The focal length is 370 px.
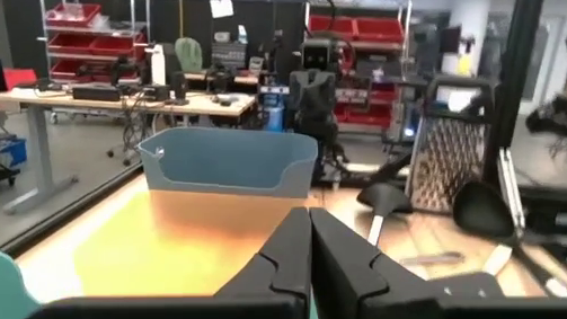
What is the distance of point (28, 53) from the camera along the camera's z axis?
393.1 cm

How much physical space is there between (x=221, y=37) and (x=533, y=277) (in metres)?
4.076

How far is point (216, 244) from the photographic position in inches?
20.34

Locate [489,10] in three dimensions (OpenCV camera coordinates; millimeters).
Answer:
(2143, -1548, 3826)

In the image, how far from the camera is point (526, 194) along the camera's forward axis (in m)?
0.747

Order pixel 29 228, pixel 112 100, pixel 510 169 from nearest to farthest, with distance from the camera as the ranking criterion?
pixel 29 228
pixel 510 169
pixel 112 100

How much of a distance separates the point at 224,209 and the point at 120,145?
3680mm

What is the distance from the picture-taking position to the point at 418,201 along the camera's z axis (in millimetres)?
679

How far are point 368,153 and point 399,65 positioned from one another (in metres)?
1.003

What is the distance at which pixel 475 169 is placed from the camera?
0.649 m

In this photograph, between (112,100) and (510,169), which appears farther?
(112,100)

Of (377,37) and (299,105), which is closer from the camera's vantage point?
(299,105)

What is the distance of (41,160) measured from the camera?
8.611ft

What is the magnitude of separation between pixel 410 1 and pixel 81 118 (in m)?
4.380

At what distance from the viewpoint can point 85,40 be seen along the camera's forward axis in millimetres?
3908

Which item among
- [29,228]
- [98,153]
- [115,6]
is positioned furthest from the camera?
[115,6]

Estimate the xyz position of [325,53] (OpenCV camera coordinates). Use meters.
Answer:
(0.068, -0.173, 0.601)

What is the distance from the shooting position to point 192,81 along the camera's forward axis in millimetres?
3613

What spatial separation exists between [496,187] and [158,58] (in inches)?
94.35

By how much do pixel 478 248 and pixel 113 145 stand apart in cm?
397.8

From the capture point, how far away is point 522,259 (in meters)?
0.524

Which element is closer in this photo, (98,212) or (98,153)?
(98,212)

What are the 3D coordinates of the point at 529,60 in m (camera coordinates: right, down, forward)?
(0.449, -0.182, 0.673)
